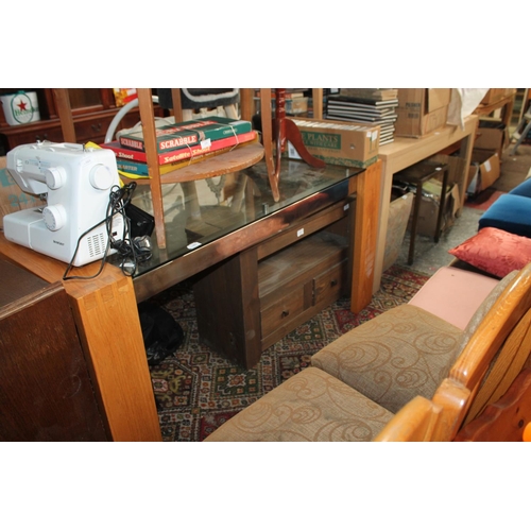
Depth to the tangled electrical cord, please.
[a] 0.87 m
[b] 1.98 m
[c] 1.31 m
b
Depth to the black plastic bag, please.
[a] 1.35 m
[b] 2.69 m
b
Depth to the pink cushion at (x=454, y=294), please.
[a] 0.88 m
[b] 1.23 m
[c] 2.40 m
[d] 1.72 m
c
Depth to the cardboard box at (x=339, y=141), please.
[a] 5.02 m
[b] 2.63 m
b
Depth to the spot at (x=20, y=118), please.
[a] 5.67 m
[b] 3.56 m
b
Depth to the spot at (x=180, y=254), please.
[a] 14.78 m
[b] 2.05 m
[c] 3.96 m
[d] 7.65 m
b
